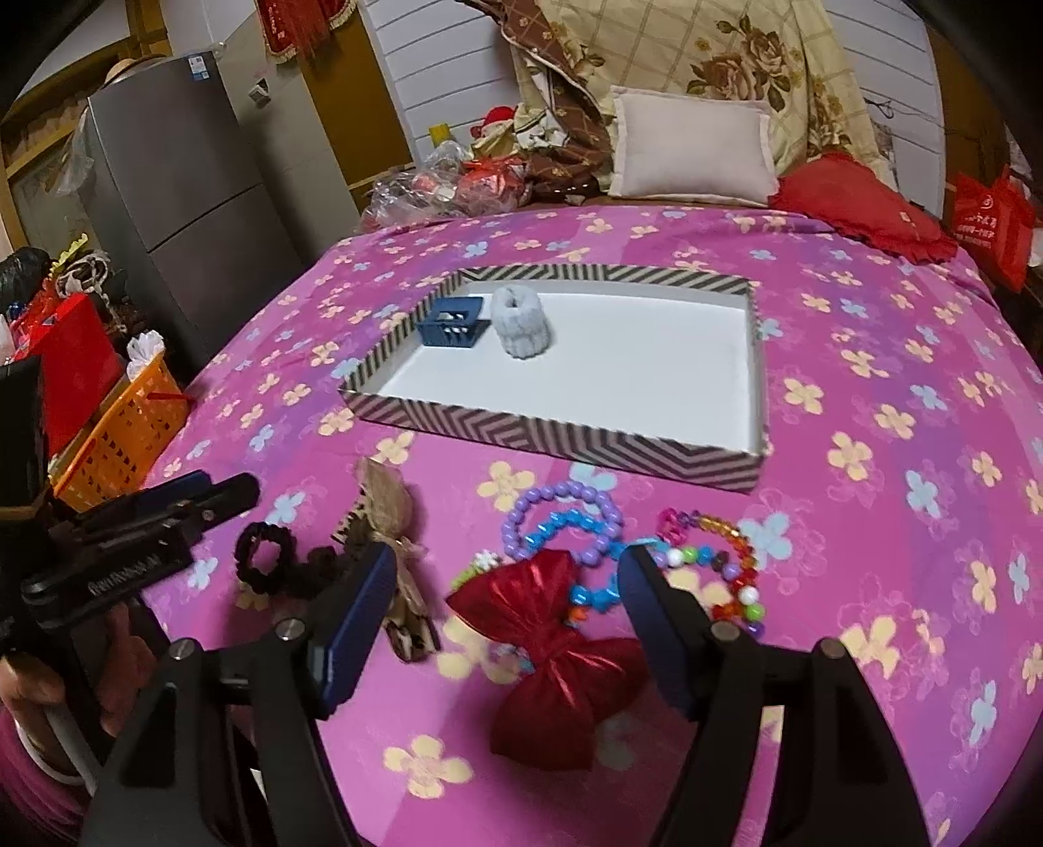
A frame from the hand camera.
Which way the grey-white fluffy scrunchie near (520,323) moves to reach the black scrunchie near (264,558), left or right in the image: left.
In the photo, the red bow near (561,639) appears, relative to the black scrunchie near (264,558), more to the right.
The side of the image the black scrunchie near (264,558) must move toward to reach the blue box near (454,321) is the right.
